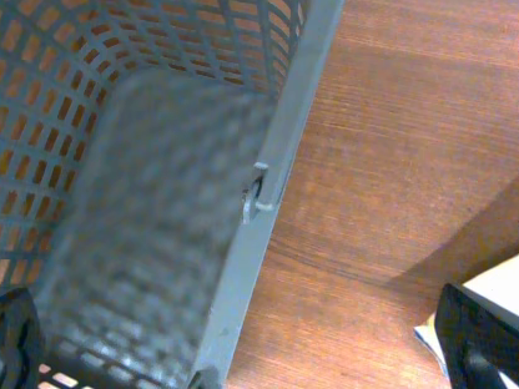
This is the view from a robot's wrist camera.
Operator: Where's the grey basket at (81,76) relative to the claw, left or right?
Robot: Left
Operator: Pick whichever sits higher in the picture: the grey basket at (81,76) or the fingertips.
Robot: The grey basket at (81,76)
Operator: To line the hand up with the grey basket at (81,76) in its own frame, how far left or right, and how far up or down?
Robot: Left by 17.7 centimeters; down by 3.8 centimeters
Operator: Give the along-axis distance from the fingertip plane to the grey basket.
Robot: 38.2 centimeters
